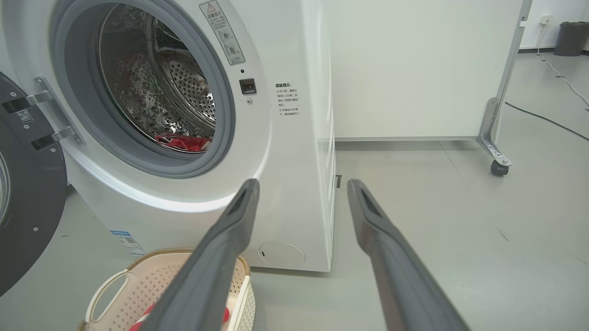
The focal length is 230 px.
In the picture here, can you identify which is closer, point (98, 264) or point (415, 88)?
point (98, 264)

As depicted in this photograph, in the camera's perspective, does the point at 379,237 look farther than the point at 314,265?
No

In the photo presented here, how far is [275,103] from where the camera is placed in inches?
11.83

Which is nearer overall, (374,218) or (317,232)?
(374,218)

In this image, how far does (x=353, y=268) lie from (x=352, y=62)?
25.61 inches

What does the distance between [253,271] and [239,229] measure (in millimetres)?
545

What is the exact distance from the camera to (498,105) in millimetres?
742

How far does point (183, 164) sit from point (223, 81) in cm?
19.4

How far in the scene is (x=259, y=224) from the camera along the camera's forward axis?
1.462 feet

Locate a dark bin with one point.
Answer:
(571, 38)

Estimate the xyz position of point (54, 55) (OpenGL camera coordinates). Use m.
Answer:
(-0.375, 0.171, -0.336)

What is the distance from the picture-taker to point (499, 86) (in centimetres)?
71.4

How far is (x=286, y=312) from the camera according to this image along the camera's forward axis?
47.0cm

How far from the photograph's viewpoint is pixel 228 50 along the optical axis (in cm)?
29.1

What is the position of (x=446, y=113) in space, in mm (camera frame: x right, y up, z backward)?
(560, 184, -807)

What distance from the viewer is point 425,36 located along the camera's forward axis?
0.686 meters

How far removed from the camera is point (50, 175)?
38.0 centimetres

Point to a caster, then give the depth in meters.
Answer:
(499,168), 0.727 meters

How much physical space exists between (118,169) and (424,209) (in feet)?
2.595
